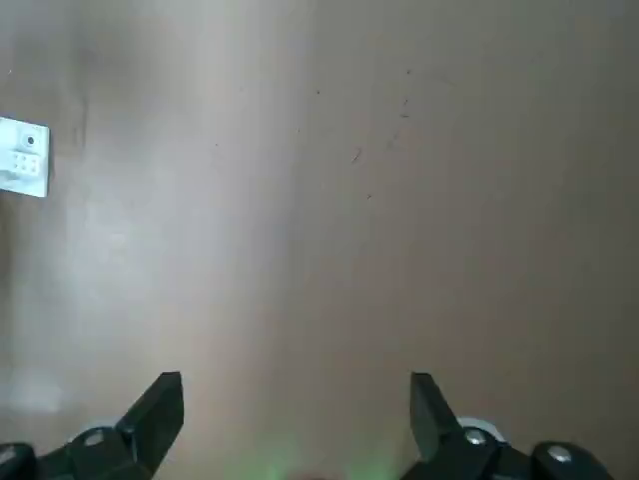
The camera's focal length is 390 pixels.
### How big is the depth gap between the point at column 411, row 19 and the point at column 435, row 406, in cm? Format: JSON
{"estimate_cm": 38}

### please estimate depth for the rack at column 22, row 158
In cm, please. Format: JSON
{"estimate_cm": 53}

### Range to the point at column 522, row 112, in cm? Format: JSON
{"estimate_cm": 52}

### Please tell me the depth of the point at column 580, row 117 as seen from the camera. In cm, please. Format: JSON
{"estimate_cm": 52}

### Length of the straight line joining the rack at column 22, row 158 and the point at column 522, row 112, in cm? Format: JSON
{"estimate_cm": 69}

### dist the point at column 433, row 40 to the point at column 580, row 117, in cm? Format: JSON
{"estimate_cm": 23}

